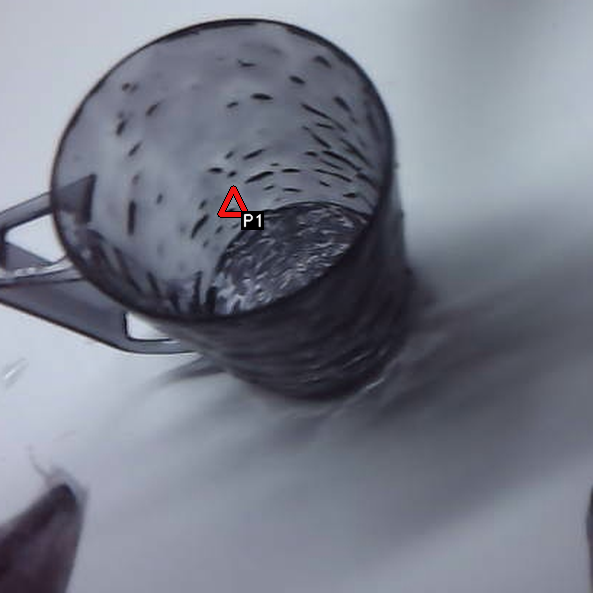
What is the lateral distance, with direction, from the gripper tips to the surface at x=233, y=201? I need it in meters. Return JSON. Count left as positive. {"left_m": 0.046}
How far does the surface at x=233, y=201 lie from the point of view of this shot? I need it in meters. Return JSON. {"value_m": 0.226}
